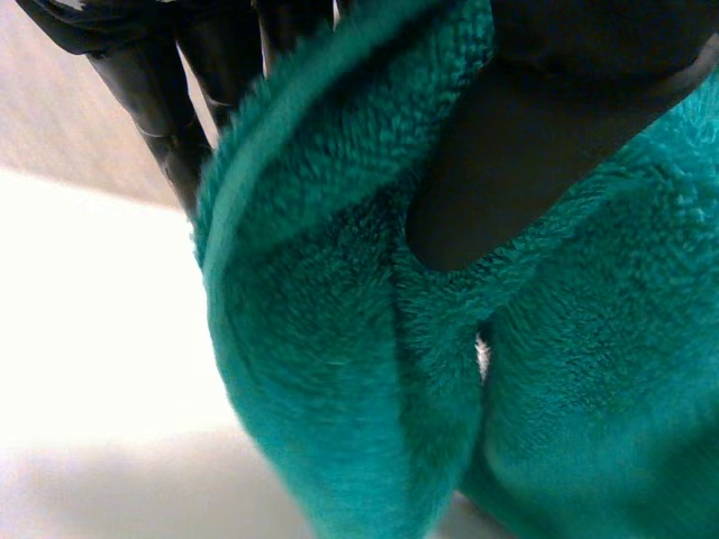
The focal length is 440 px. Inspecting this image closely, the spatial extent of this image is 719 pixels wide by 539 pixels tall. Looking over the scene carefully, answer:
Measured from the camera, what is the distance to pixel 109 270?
377 millimetres

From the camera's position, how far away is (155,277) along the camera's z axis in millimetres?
395

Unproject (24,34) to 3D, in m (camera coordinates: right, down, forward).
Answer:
(-0.375, -0.267, 0.488)

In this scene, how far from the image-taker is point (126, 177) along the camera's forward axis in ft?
1.943

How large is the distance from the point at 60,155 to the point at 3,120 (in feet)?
0.203

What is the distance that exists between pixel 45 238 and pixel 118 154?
228 millimetres

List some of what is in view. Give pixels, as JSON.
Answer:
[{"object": "towel", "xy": [316, 338]}]

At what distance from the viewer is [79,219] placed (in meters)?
0.479

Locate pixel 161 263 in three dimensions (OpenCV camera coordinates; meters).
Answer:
(-0.197, -0.010, 0.433)

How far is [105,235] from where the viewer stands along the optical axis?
45.7 centimetres

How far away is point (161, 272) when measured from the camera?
411 millimetres

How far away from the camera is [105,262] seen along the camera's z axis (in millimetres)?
388

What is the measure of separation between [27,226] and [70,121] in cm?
20.1

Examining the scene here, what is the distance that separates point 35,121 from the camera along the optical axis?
52.0 centimetres
